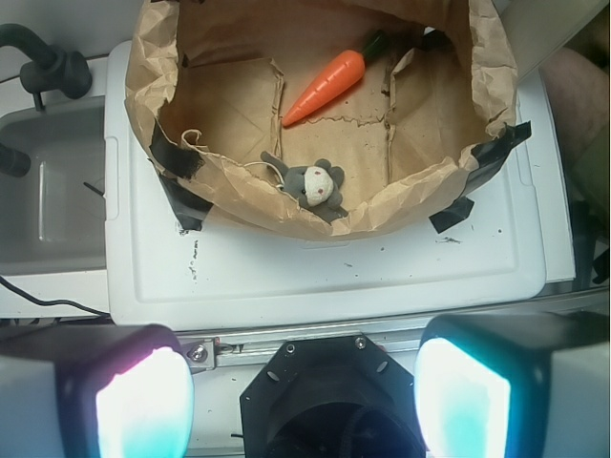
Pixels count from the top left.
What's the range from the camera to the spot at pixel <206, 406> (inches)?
11.4
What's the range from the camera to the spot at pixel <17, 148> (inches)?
14.3
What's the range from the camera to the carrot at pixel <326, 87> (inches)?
11.4
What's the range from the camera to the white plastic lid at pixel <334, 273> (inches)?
11.4
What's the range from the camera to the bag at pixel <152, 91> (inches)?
7.4
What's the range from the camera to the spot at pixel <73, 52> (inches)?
12.0
